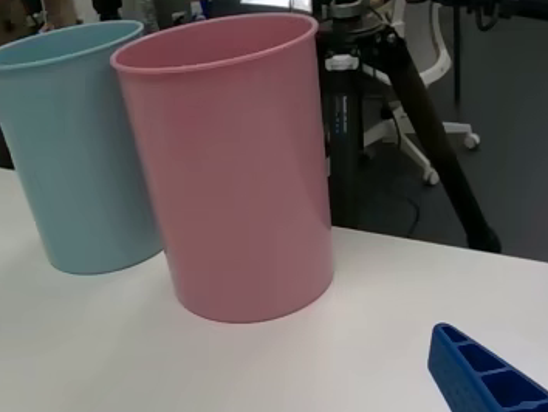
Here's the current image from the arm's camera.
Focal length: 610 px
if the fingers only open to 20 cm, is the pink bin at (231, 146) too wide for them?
No
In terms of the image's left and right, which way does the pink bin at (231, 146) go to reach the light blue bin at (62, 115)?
Left
